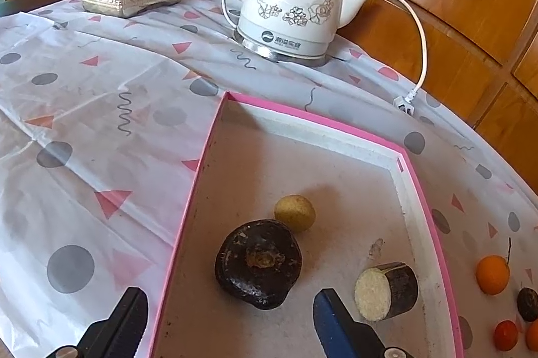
If a sonar at the camera pinged, whose echo would come back first, the white kettle or the dark wrinkled fruit at (258, 263)?
Answer: The dark wrinkled fruit.
If the camera fired its flash, would the small yellow fruit at (295, 210) catch less of that light than the white kettle?
Answer: No.
